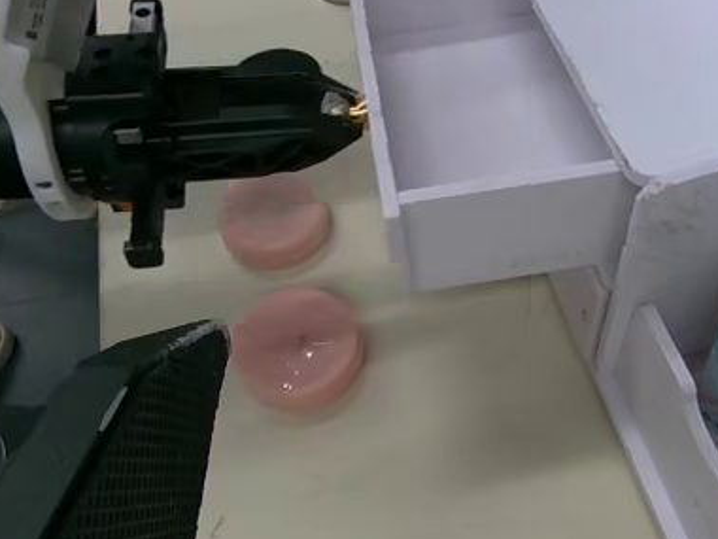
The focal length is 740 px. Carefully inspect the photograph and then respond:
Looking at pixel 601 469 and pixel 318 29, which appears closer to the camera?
pixel 601 469

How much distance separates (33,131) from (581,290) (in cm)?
20.0

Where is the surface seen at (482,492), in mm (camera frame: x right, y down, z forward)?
(47, 84, 276)

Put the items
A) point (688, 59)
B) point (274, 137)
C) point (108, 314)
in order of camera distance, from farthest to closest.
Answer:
point (108, 314) > point (274, 137) > point (688, 59)

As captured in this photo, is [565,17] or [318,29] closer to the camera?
[565,17]

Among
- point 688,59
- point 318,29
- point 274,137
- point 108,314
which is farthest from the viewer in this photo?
point 318,29

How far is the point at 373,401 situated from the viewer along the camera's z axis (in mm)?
304

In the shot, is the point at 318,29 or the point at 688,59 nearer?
the point at 688,59

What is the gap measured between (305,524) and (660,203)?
0.561 ft

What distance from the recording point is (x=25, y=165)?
25.4 centimetres

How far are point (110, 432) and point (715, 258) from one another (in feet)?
0.70

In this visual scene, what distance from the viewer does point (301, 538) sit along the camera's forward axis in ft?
0.90

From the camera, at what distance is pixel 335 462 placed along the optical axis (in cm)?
29.1

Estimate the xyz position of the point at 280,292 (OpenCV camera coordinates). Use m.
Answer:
(-0.034, 0.010, 0.333)

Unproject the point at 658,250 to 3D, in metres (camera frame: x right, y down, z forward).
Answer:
(0.092, -0.006, 0.222)

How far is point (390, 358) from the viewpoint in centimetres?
31.6

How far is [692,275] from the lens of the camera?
0.23 metres

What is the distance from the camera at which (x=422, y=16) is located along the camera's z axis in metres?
0.31

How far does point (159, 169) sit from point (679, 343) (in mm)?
200

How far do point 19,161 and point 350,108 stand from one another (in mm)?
115

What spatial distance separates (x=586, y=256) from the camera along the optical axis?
23.8 centimetres

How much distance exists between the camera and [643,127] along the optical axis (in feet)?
0.71

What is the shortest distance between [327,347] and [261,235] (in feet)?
0.23
